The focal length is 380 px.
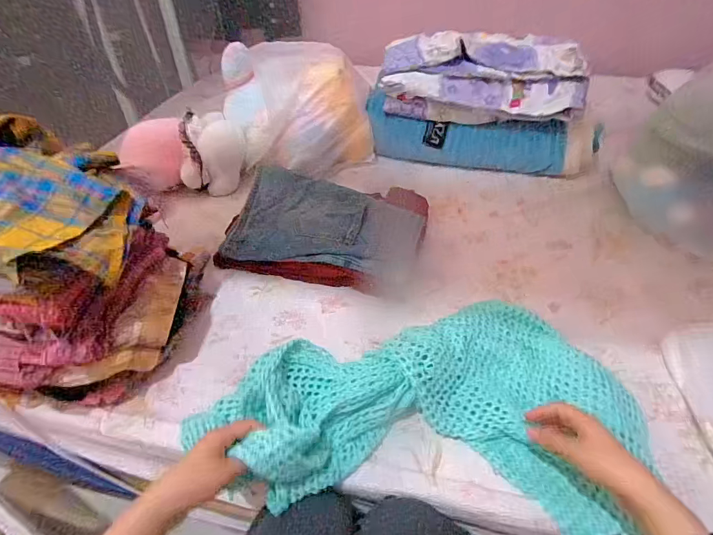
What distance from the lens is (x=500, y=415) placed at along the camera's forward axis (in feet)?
1.603

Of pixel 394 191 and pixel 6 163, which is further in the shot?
pixel 394 191

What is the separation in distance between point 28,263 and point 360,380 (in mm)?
379

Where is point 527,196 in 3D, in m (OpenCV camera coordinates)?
(0.382, -0.160, 0.854)

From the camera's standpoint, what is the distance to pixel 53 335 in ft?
1.409

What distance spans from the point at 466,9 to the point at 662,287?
106.1 centimetres

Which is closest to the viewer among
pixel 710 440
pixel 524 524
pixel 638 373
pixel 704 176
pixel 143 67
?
pixel 524 524

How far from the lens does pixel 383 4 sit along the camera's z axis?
1363 mm

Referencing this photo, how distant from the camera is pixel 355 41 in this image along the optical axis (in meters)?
1.455

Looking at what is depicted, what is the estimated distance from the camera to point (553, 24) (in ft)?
3.838

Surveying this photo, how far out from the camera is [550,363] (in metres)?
0.513

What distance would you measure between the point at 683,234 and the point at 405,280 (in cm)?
52.9

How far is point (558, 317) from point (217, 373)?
54.0cm

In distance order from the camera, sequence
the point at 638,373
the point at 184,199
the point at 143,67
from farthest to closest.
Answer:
the point at 143,67, the point at 184,199, the point at 638,373

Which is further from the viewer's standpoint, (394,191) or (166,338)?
(394,191)

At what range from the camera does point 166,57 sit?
56.41 inches

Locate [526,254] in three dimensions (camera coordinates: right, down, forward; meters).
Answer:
(0.324, -0.024, 0.730)

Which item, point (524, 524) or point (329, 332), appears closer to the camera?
point (524, 524)

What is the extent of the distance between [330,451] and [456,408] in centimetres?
17.3

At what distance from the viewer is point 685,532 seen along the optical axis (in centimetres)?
30.7

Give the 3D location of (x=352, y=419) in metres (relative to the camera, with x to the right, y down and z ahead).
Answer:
(-0.005, 0.188, 0.474)

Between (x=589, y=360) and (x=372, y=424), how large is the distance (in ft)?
0.974

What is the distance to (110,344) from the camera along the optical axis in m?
0.476
